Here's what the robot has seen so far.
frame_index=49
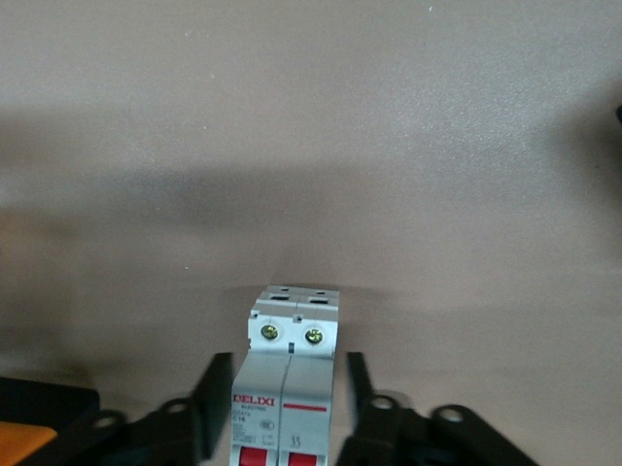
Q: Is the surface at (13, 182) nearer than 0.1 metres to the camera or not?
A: No
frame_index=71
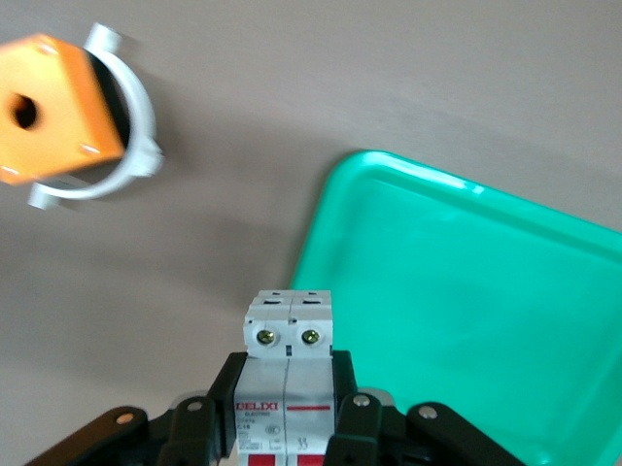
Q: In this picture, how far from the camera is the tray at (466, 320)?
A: 0.339 metres
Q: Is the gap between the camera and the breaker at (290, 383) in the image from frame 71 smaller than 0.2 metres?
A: Yes
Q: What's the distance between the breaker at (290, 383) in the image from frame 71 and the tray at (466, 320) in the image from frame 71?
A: 0.252 metres
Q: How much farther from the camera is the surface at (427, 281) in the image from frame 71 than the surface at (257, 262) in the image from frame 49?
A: 0.143 metres
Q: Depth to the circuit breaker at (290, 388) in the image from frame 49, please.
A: 0.132 metres
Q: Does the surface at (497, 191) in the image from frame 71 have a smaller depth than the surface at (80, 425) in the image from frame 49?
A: No
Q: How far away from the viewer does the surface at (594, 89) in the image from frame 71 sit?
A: 0.290 metres
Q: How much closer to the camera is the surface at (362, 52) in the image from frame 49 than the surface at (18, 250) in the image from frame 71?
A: 0.167 metres
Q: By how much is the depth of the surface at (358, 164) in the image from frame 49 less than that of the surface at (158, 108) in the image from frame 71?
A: 0.125 metres
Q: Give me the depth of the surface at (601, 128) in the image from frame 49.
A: 0.162 metres
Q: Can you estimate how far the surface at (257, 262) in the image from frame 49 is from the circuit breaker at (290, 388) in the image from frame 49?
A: 0.072 metres
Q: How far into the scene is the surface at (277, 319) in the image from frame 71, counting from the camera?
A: 0.151 metres
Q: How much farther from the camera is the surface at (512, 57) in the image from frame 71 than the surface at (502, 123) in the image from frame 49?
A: 0.120 metres
